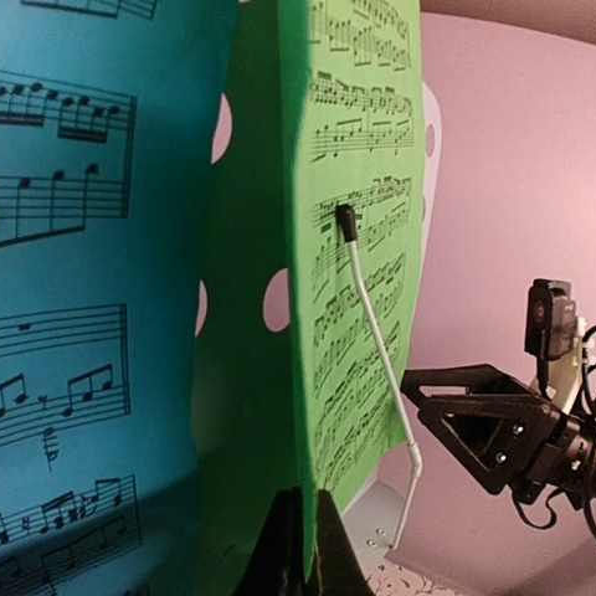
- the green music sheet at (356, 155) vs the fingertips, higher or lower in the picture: higher
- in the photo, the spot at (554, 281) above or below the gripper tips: above
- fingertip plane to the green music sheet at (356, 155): 9.4 cm
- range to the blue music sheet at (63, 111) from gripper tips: 9.7 cm
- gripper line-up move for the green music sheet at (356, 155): right by 2.0 cm / up by 6.8 cm
